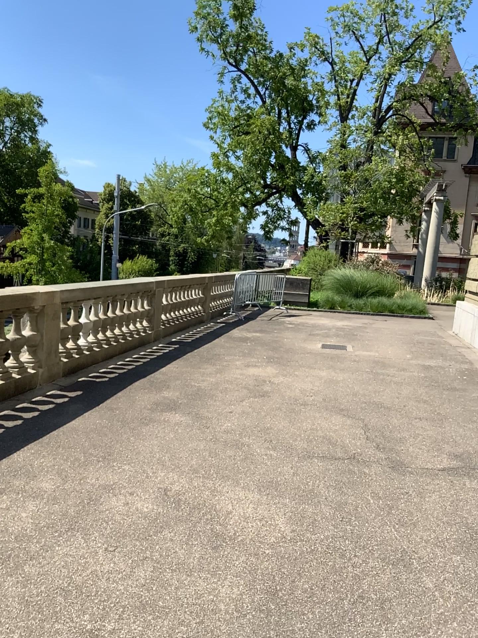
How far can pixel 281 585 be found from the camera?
2.49 metres

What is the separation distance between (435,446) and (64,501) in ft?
9.18

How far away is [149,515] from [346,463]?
1535 mm

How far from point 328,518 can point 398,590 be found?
0.67m

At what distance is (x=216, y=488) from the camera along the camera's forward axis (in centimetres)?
357

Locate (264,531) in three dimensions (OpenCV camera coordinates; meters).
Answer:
(0.15, 1.23, 3.00)

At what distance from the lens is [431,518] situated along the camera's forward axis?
317 centimetres

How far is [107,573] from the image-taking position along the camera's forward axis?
2562 mm

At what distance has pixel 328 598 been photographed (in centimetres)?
243

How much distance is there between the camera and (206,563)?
2.67 metres

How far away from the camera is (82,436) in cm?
424

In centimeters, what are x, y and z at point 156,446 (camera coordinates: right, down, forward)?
(-65, 107, 425)

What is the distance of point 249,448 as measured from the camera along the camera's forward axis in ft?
14.1

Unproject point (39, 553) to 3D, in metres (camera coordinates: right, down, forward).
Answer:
(-1.02, 1.24, 2.75)

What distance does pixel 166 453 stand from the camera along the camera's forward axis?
163 inches
